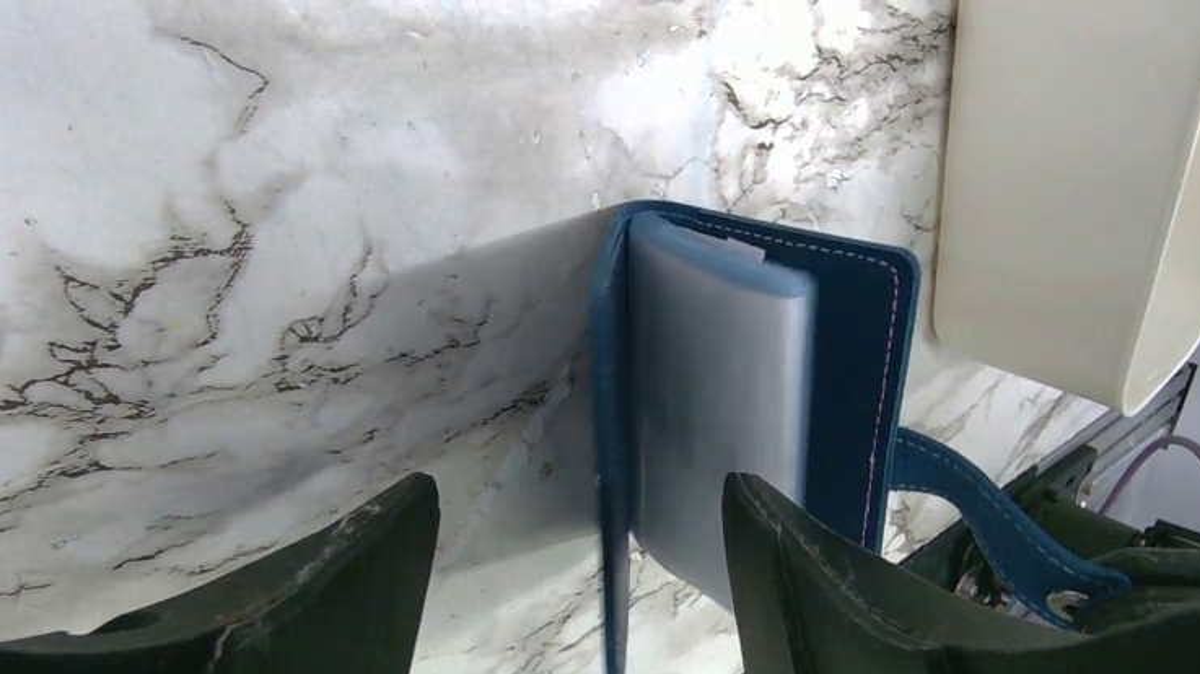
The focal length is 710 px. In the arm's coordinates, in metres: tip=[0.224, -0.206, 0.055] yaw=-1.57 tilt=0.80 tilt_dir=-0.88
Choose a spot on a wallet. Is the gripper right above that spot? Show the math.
Wallet: at (751, 313)
Going straight down, the gripper lands at: (482, 421)
Offset right in the picture ≈ 0.033 m
Offset up in the picture ≈ 0.035 m
Picture right, in the arm's axes = (cos(yaw), sin(yaw)) = (cos(-1.57), sin(-1.57)) = (0.001, -1.000)
Picture up, in the arm's axes = (-sin(yaw), cos(yaw)) = (1.000, 0.001)
Move = offset right × picture right + offset up × picture up = 0.033 × (0.001, -1.000) + 0.035 × (1.000, 0.001) = (0.035, -0.033) m
New position = tip + move = (0.224, -0.206) + (0.035, -0.033) = (0.259, -0.239) m
Distance to move = √(0.035² + (-0.033)²) = 0.048 m
Lined up (within 0.02 m)? 0.048 ≥ 0.02, so no
